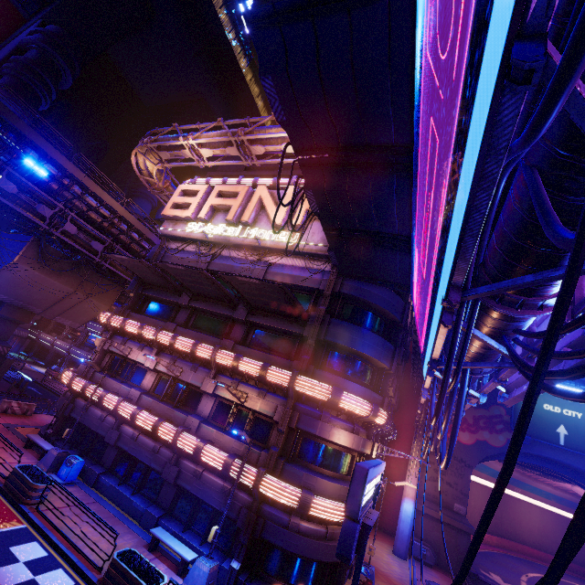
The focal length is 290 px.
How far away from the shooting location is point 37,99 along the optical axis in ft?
152

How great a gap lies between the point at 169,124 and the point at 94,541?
272ft

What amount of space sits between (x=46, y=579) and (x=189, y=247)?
740 inches

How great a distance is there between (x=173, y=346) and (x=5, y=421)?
14.5 metres

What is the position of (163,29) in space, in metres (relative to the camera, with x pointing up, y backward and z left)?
(54.80, -61.00, 26.97)

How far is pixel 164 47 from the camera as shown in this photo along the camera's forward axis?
64.2 meters

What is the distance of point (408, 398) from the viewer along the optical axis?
114 ft

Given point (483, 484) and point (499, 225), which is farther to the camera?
point (483, 484)

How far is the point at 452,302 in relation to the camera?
529 cm

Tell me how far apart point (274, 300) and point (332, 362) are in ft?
15.6

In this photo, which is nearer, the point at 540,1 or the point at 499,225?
the point at 540,1

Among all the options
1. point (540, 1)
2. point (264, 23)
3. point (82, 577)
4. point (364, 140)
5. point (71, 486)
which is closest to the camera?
point (540, 1)

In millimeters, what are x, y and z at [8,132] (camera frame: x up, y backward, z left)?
(11426, -20953, 20331)

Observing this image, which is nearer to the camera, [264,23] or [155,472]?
[264,23]

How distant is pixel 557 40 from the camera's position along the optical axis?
3412 millimetres

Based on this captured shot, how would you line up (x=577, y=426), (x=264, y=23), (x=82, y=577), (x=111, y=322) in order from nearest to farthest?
(x=264, y=23)
(x=82, y=577)
(x=111, y=322)
(x=577, y=426)

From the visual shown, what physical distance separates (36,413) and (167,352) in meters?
15.9

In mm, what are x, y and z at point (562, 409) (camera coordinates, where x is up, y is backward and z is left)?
(-11044, -27719, -25597)

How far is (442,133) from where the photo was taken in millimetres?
4449

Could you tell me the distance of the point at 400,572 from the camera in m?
21.4

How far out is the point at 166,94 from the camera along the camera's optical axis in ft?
248

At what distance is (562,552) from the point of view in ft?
3.36

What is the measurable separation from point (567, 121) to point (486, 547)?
60.2 metres
